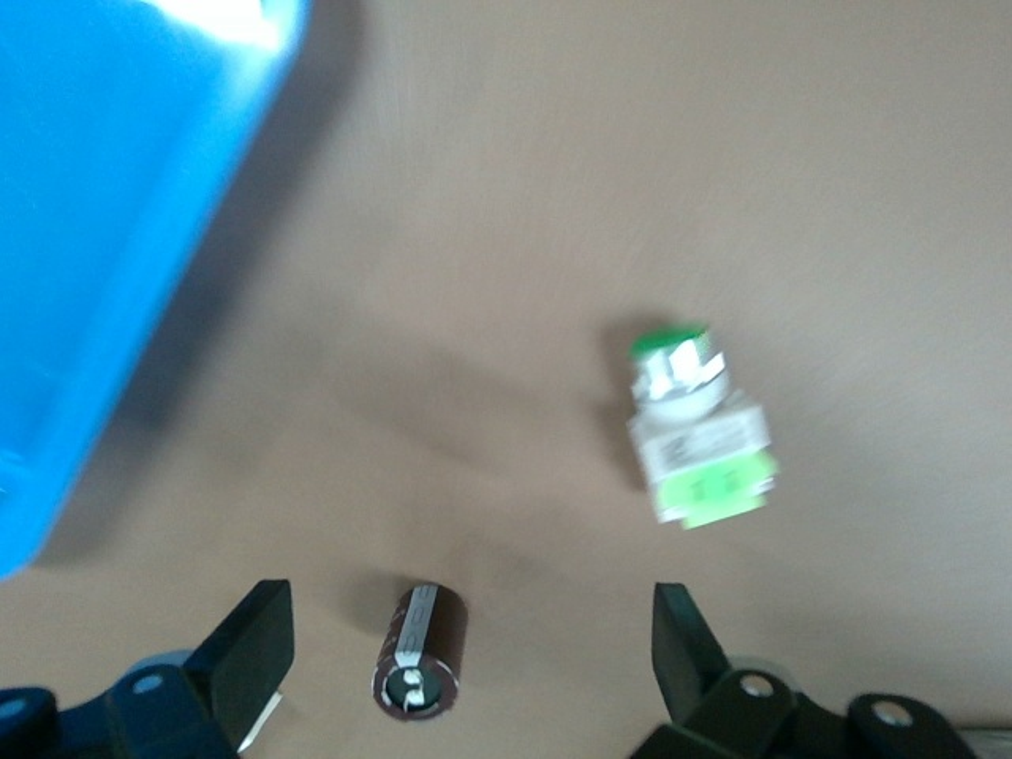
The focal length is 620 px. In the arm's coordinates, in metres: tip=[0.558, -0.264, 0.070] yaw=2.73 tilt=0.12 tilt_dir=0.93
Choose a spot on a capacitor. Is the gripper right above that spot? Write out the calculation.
Capacitor: pixel (418, 650)
Spot straight below the gripper: (489, 510)
Offset right in the image ≈ -0.022 m
Offset up in the image ≈ -0.035 m
Image right, in the arm's axes = (cos(yaw), sin(yaw)) = (cos(2.73), sin(2.73)) = (-0.916, 0.400)
Image up, in the arm's axes = (-sin(yaw), cos(yaw)) = (-0.400, -0.916)
Move = offset right · image right + offset up · image up = -0.022 · (-0.916, 0.400) + (-0.035) · (-0.400, -0.916) = (0.034, 0.023) m
Goal = tip + move = (0.558, -0.264) + (0.034, 0.023) = (0.592, -0.241) m
Distance to move = √(0.034² + 0.023²) = 0.041 m
Lined up (within 0.02 m)? 0.041 ≥ 0.02, so no
